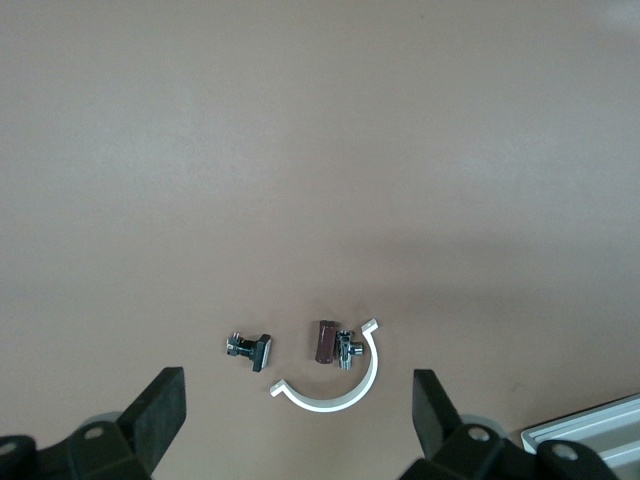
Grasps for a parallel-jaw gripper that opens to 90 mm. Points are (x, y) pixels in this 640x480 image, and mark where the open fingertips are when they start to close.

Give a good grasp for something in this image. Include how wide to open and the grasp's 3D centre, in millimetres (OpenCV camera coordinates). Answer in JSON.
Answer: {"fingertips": [[221, 350], [278, 345]], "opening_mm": 88, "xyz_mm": [-113, 161, 601]}

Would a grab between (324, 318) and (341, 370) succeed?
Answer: Yes

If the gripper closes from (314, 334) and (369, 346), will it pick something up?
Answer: No

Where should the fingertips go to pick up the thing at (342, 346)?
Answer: [[330, 317], [339, 370]]

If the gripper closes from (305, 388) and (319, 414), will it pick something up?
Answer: No

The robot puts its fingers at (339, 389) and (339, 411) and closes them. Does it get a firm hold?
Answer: Yes

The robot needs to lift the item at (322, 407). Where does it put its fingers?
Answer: [[328, 387], [360, 408]]

